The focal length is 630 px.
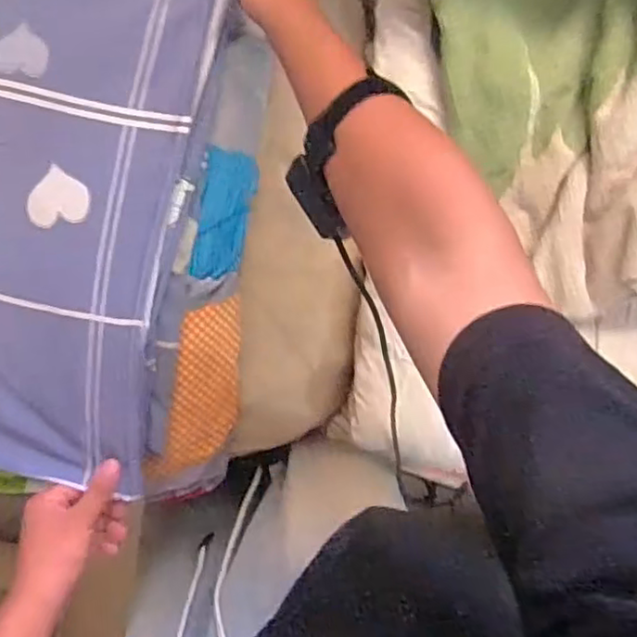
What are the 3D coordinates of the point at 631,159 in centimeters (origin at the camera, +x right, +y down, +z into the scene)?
(30.3, -15.8, 63.1)

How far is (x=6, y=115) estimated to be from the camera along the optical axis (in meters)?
0.48

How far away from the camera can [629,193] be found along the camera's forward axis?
2.065 ft

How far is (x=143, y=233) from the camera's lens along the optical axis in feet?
1.72

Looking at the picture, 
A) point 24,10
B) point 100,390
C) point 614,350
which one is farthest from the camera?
point 614,350

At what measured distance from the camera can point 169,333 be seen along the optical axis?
1.908 ft

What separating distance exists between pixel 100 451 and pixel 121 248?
194 mm

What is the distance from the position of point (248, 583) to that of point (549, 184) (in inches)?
19.11

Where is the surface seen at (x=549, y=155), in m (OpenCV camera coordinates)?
(0.236, -0.171, 0.658)

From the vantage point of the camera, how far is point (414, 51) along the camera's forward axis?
64.2cm

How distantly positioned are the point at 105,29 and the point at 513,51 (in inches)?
15.72

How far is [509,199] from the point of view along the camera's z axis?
0.68 metres

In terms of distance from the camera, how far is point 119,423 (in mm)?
572

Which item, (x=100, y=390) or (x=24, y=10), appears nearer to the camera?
(x=24, y=10)

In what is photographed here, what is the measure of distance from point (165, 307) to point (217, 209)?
4.10 inches

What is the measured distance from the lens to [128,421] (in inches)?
22.57

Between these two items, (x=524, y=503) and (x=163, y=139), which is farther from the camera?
(x=163, y=139)

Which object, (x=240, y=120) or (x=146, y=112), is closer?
(x=146, y=112)

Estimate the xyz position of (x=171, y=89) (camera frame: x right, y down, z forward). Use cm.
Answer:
(-12.7, -19.7, 50.7)

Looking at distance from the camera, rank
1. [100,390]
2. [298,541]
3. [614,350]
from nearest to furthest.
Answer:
[100,390], [298,541], [614,350]

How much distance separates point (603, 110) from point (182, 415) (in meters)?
0.51

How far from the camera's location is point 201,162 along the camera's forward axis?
54.6cm

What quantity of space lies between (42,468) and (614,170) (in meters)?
0.62
